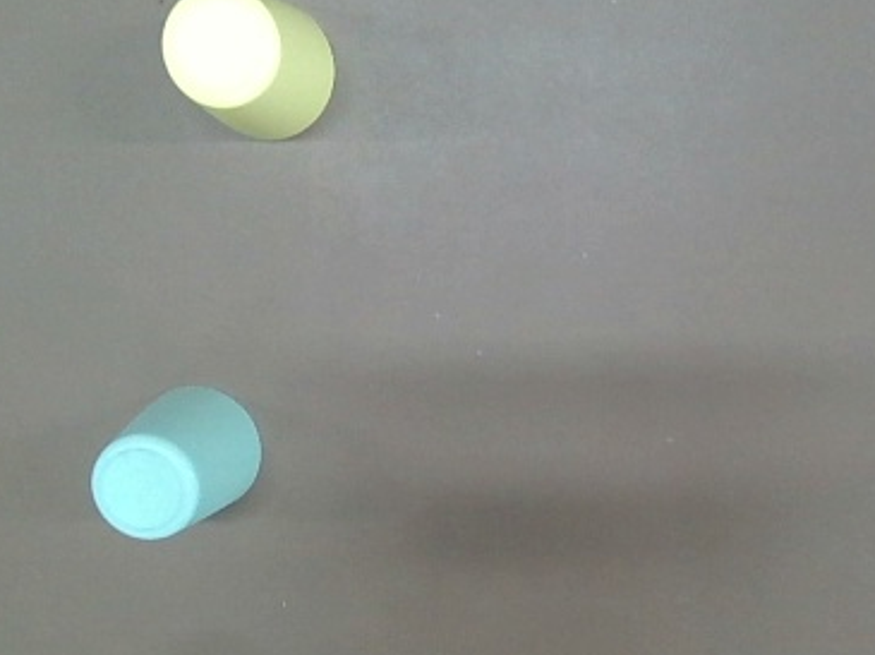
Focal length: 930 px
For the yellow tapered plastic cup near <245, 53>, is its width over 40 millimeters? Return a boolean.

True

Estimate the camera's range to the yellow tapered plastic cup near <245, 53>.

434 millimeters.

